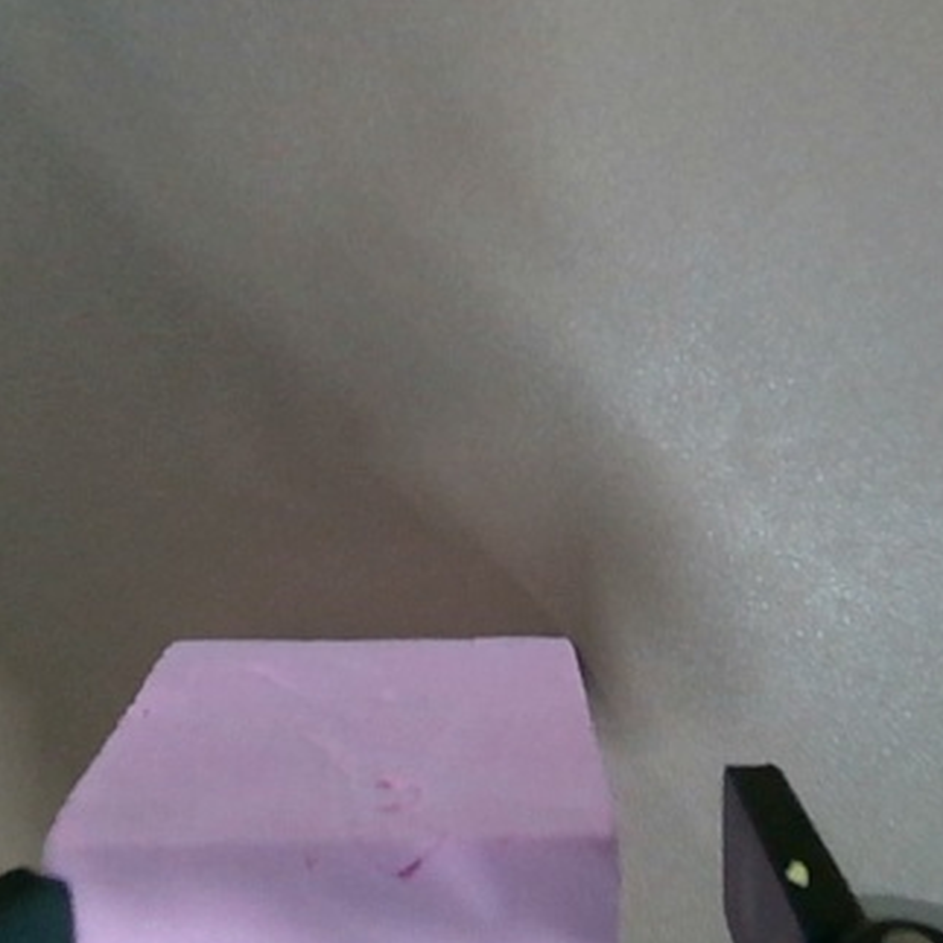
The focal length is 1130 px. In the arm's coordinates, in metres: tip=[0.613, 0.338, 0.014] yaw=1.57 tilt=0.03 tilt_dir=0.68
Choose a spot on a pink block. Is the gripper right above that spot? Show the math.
Pink block: pixel (334, 851)
Where the gripper would land: (393, 783)
Gap right in the picture ≈ -0.004 m
Gap up in the picture ≈ 0.016 m (measured parallel to the ground, though from here the point appears below the landing spot)
Picture right, in the arm's axes = (cos(yaw), sin(yaw)) = (cos(1.57), sin(1.57)) = (0.001, 1.000)
Picture up, in the arm's axes = (-sin(yaw), cos(yaw)) = (-1.000, 0.001)
Move = gap right × picture right + gap up × picture up = -0.004 × (0.001, 1.000) + 0.016 × (-1.000, 0.001) = (-0.016, -0.004) m
New position = tip + move = (0.613, 0.338) + (-0.016, -0.004) = (0.597, 0.334) m
Length of the move = √((-0.016)² + (-0.004)²) = 0.016 m
Lined up (within 0.02 m)? 0.016 < 0.02, so yes
